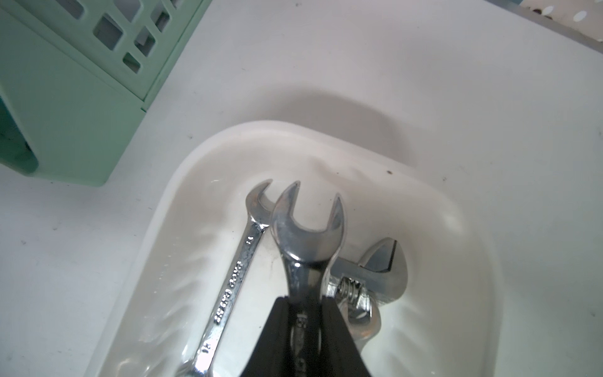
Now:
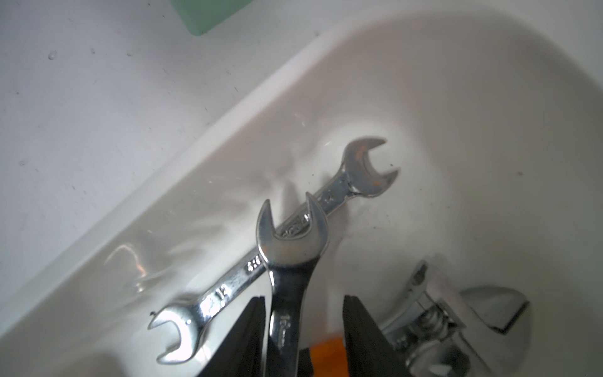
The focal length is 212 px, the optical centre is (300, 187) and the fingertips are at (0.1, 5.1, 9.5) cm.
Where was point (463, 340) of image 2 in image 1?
[367, 290]
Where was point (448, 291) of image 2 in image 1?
[346, 265]
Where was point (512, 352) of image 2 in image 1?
[399, 279]
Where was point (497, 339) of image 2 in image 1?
[386, 276]
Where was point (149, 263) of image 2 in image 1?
[147, 358]
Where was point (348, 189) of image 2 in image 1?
[259, 228]
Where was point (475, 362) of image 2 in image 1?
[378, 299]
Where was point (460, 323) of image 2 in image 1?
[361, 281]
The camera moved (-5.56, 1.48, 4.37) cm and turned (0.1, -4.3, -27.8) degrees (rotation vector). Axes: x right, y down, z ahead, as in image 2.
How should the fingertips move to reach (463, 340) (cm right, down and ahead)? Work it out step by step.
Match in image 1: (367, 290)
Lens distortion: small
Corrected for the turn = (367, 290) rotated by (-0.1, 4.3, 27.8) degrees = (327, 316)
Parallax in x = 327 - 463 = -136 px
Pixels from centre = 327 - 300 = 27 px
Depth = (focal length * move right - pixels from centre * move ahead) / parallax = (212 * (-5.56) - 27 * 4.37) / (-136) = (-1178.72 - 117.99) / (-136) = -1296.71 / (-136) = 9.5 cm
Right of the camera ~ 7.4 cm
Down from the camera ~ 6.5 cm
Offset = (right, down, depth) - fingertips = (7.4, 6.5, 9.5) - (0.1, 5.1, 9.5) = (7.3, 1.4, 0.0) cm
If I closed now, would that point be between the fingertips? no
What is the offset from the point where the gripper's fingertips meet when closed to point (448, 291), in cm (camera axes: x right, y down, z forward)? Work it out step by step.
Match in image 1: (346, 265)
Lens distortion: small
Corrected for the turn = (346, 265) rotated by (-0.1, 4.3, 27.8) degrees = (320, 283)
Parallax in x = 320 - 448 = -128 px
Pixels from centre = 320 - 300 = 20 px
Depth = (focal length * move right - pixels from centre * move ahead) / parallax = (212 * (-5.56) - 20 * 4.37) / (-128) = (-1178.72 - 87.4) / (-128) = -1266.12 / (-128) = 9.9 cm
Right of the camera ~ 7.0 cm
Down from the camera ~ 4.6 cm
Offset = (right, down, depth) - fingertips = (7.0, 4.6, 9.9) - (0.1, 5.1, 9.5) = (6.9, -0.5, 0.4) cm
If I closed now, would that point be between the fingertips? no
